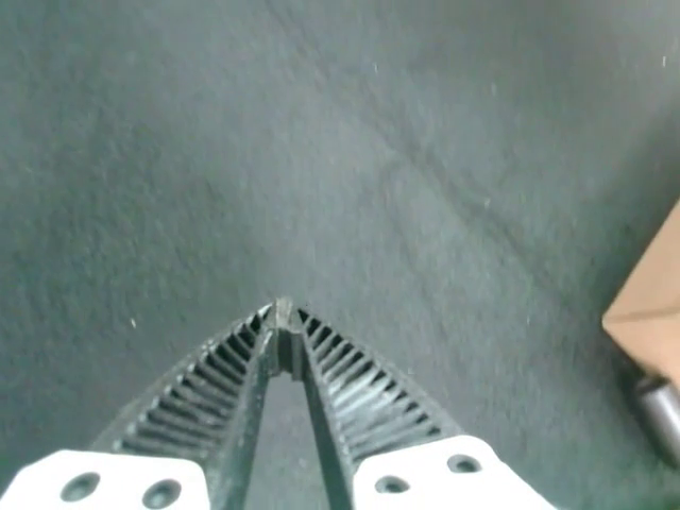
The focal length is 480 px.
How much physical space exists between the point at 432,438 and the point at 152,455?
4.7 centimetres

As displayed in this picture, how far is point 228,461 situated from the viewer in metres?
0.08

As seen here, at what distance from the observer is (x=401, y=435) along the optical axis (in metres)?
0.09

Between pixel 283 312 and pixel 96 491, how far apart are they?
0.06m

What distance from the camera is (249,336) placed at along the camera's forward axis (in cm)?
11.2

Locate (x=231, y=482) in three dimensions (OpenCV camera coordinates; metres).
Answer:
(-0.019, 0.038, 0.081)

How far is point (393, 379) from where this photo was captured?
0.318ft

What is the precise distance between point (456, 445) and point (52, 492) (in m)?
0.06

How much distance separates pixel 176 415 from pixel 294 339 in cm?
3.2

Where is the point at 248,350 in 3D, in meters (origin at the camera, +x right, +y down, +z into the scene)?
(-0.021, 0.021, 0.107)

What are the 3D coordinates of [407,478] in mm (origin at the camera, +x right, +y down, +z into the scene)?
(10, 34, 74)

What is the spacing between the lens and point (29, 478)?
0.07 metres

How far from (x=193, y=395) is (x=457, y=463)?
0.05 m

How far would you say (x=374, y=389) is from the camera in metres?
0.10

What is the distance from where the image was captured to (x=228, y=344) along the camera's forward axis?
0.11m

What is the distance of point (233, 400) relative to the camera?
0.303 ft

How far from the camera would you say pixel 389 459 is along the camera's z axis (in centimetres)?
7.7

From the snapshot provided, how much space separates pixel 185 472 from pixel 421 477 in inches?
1.42

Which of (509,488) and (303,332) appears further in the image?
(303,332)
